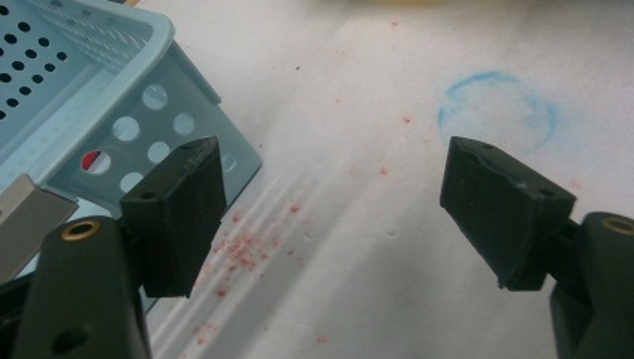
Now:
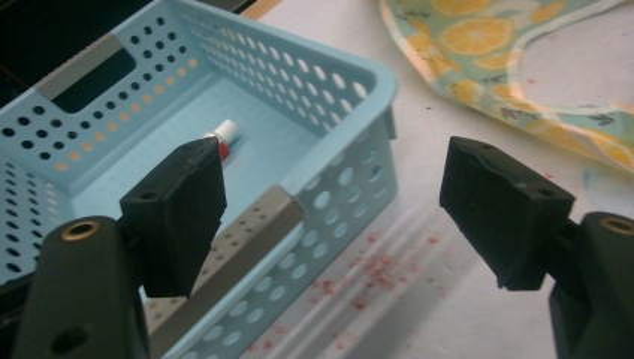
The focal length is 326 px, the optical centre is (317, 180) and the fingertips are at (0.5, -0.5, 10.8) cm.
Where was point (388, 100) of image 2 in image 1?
[159, 52]
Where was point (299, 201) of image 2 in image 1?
[52, 189]
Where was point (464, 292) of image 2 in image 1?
[322, 260]
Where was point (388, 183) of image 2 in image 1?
[238, 153]
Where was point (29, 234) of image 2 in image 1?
out of view
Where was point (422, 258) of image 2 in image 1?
[283, 230]
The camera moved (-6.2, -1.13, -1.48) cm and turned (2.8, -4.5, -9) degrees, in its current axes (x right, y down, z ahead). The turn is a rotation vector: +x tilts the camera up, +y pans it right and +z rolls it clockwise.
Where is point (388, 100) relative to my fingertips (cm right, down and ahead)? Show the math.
Match in image 1: (159, 52)
Lens distortion: small
Without the rotation = (159, 52) rotated by (-2.8, 4.5, 9) degrees = (211, 54)
Parallax in x = 211 - 388 = -177 px
Pixels from centre = 211 - 317 = -106 px
Depth = (focal length * move right - pixels from centre * move ahead) / parallax = (326 * (-6.2) - (-106) * (-1.48)) / (-177) = (-2021.2 - 156.88) / (-177) = -2178.08 / (-177) = 12.3 cm
Right of the camera = (x - centre x) * depth / focal length = (388 - 317) * 12.3 / 326 = 2.7 cm
Down from the camera = (y - centre y) * depth / focal length = (100 - 180) * 12.3 / 326 = -3.0 cm
From the fingertips = (right, down, depth) - fingertips = (2.7, -3.0, 12.3) - (0.5, -0.5, 10.8) = (2.2, -2.5, 1.5) cm
Is that point where the fingertips would close? no
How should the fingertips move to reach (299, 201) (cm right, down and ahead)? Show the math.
Match in image 1: (52, 189)
Lens distortion: small
Without the rotation = (52, 189) rotated by (-2.8, 4.5, 9) degrees = (93, 167)
Parallax in x = 93 - 299 = -206 px
Pixels from centre = 93 - 317 = -224 px
Depth = (focal length * move right - pixels from centre * move ahead) / parallax = (326 * (-6.2) - (-224) * (-1.48)) / (-206) = (-2021.2 - 331.52) / (-206) = -2352.72 / (-206) = 11.4 cm
Right of the camera = (x - centre x) * depth / focal length = (299 - 317) * 11.4 / 326 = -0.6 cm
Down from the camera = (y - centre y) * depth / focal length = (201 - 180) * 11.4 / 326 = 0.7 cm
From the fingertips = (right, down, depth) - fingertips = (-0.6, 0.7, 11.4) - (0.5, -0.5, 10.8) = (-1.1, 1.2, 0.6) cm
Is that point where the fingertips would close? maybe
